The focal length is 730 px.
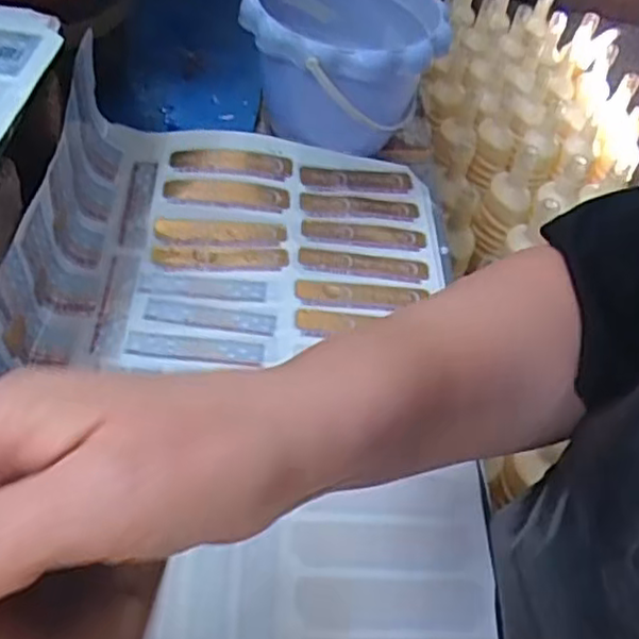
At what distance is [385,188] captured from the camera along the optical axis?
0.565 m

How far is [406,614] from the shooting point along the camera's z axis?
359mm

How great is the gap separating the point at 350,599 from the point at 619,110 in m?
1.277

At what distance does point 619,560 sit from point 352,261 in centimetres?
31.0

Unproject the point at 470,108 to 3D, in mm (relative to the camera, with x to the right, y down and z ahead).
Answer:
(271, -379, 1287)

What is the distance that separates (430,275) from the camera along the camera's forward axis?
0.513 m

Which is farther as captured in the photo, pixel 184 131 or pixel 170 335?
pixel 184 131

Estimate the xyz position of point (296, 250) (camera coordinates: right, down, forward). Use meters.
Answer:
(-0.017, -0.049, 0.511)

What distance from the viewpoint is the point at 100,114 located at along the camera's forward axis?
52.6 centimetres

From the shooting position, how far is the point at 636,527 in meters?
0.232

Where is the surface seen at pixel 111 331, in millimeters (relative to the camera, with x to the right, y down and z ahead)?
(-128, 7, 447)

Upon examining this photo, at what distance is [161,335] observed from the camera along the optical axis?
1.474 ft

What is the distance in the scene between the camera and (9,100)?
36.5 centimetres

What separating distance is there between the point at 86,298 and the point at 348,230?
19.1 centimetres

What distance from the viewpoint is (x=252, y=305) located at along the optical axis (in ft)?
1.545

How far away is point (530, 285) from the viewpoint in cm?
31.4

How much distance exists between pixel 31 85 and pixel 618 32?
2337mm

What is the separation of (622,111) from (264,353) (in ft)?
3.894

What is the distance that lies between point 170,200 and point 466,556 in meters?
0.309

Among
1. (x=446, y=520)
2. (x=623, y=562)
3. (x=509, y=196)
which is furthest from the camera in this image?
(x=509, y=196)

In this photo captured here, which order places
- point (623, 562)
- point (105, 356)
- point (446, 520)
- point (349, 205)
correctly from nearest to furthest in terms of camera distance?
point (623, 562) < point (446, 520) < point (105, 356) < point (349, 205)

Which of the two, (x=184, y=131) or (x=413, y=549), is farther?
(x=184, y=131)

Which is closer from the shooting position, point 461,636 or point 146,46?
point 461,636
